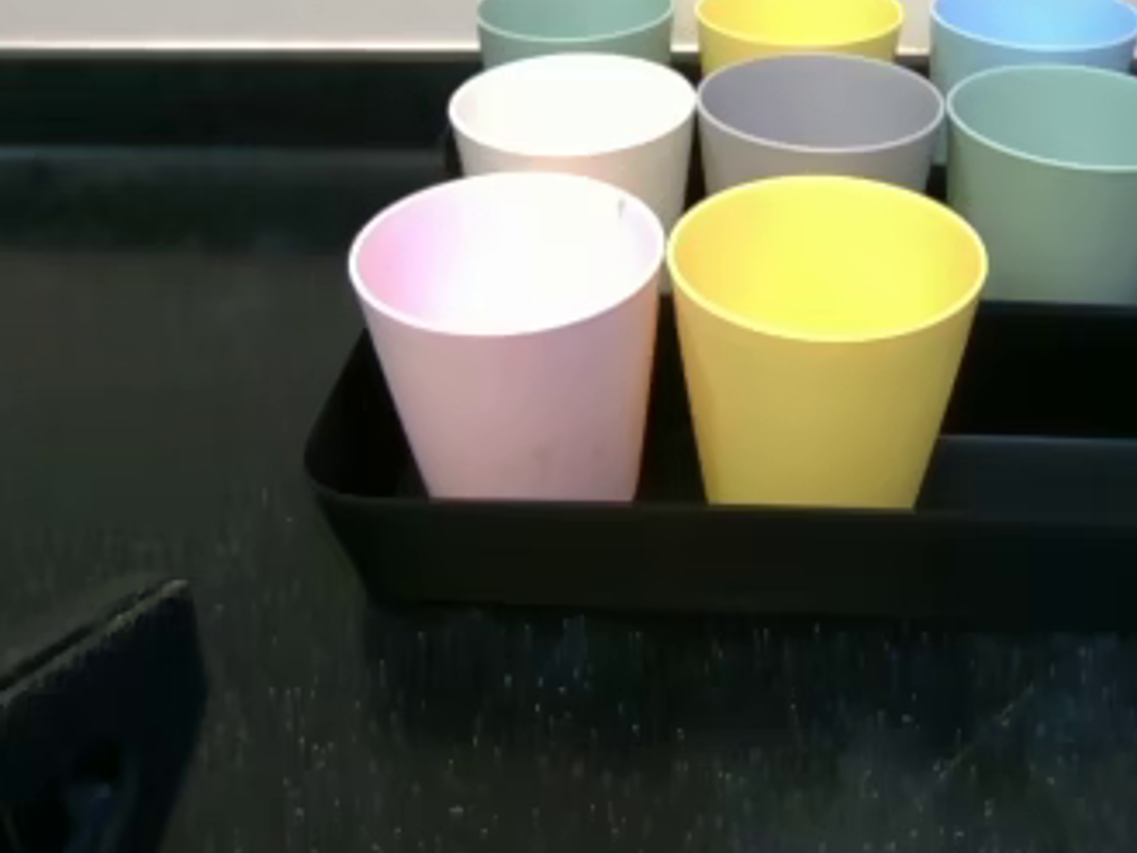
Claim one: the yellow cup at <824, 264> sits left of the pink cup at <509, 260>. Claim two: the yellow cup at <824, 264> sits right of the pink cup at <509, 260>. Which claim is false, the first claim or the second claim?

The first claim

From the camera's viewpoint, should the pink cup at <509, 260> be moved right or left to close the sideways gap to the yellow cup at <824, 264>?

Right

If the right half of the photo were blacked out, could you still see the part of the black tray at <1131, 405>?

No

